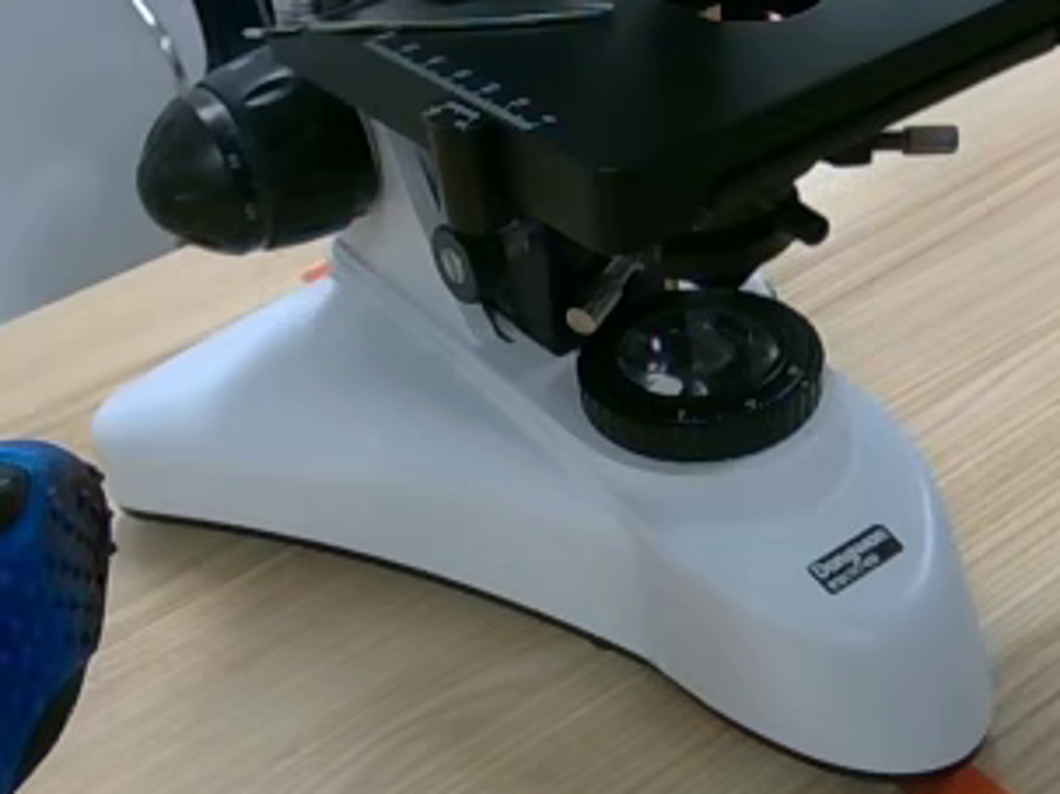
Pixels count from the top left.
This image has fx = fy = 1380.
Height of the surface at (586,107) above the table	7.2 inches.
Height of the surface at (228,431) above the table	1.9 inches.
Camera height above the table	11.6 inches.
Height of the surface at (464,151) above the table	7.0 inches.
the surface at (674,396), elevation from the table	3.4 inches.
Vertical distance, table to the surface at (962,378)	0.0 inches.
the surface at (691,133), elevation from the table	7.2 inches.
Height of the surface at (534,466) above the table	2.3 inches.
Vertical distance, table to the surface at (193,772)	0.0 inches.
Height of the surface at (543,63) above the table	7.2 inches.
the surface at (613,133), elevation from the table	7.2 inches.
